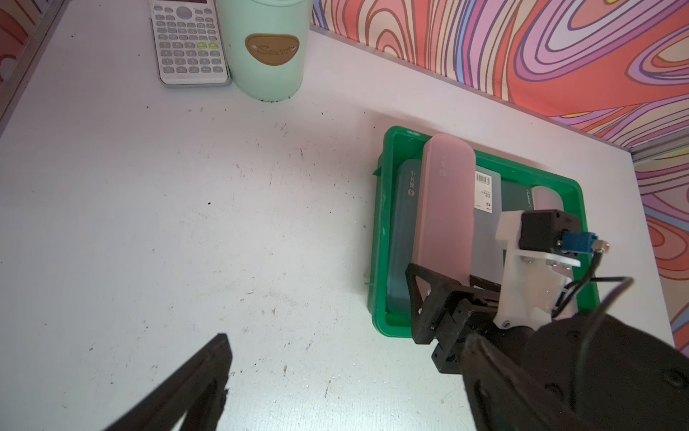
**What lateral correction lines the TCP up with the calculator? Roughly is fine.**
Left by 8 inches

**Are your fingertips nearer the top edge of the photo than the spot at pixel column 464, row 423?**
Yes

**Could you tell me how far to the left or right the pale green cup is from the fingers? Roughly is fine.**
Left by 3 inches

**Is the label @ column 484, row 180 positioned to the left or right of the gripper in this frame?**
Right

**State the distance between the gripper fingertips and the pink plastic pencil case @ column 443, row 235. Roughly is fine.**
9 inches

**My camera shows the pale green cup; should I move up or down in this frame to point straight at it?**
Up

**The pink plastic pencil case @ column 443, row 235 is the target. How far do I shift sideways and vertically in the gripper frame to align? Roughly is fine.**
Right by 5 inches, then down by 3 inches

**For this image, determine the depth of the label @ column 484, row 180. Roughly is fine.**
14 inches

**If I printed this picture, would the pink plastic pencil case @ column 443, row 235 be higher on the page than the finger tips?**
Yes

